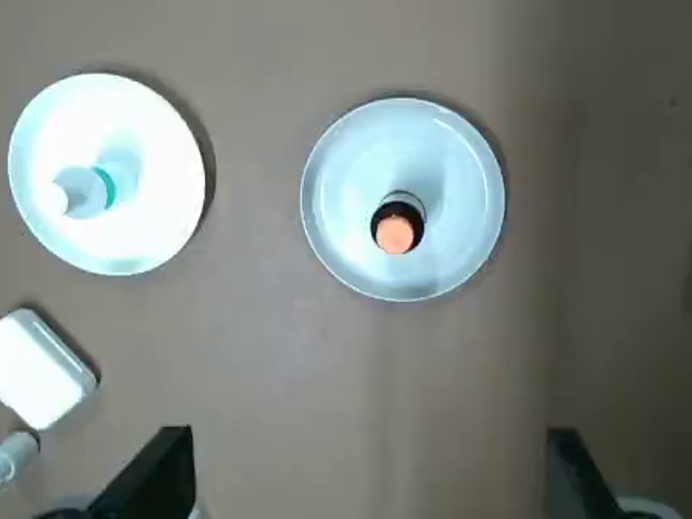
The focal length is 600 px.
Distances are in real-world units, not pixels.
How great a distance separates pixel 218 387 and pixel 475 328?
10.47 inches

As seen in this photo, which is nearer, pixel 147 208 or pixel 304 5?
pixel 304 5

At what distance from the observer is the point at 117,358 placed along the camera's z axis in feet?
2.066

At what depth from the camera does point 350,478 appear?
62.9 cm

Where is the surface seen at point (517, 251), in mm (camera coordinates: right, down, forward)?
(161, -7, 550)

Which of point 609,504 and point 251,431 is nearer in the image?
point 609,504

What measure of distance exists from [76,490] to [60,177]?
13.91 inches

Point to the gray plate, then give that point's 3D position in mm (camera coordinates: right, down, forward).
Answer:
[336, 253], at (-8, -6, 564)

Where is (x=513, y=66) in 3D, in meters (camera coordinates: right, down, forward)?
(0.148, -0.170, 0.511)

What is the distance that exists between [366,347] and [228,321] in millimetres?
137

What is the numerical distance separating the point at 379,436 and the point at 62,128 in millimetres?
422

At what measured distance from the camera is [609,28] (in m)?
0.493

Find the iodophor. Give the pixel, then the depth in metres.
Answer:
[398, 231], 0.457 metres

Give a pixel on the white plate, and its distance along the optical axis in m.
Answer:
(148,237), 0.583 m

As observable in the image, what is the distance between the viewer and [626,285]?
1.782 feet

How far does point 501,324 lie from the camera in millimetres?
568

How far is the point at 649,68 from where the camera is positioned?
1.626 feet

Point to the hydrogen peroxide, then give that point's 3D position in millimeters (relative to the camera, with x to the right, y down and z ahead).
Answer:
(83,193), at (-221, -57, 527)

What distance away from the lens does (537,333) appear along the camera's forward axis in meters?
0.566

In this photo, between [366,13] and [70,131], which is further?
[70,131]

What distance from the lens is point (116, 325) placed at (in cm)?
62.1
